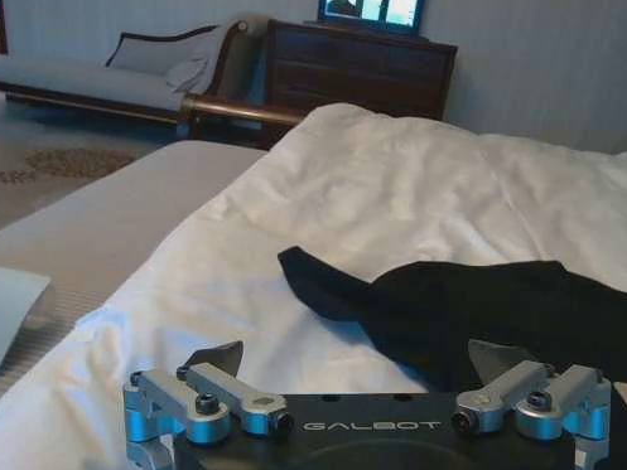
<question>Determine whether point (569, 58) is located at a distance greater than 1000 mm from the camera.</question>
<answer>yes</answer>
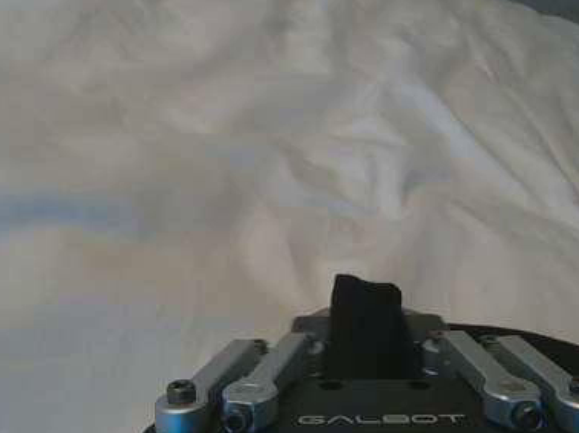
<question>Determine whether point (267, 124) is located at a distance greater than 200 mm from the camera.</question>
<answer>yes</answer>
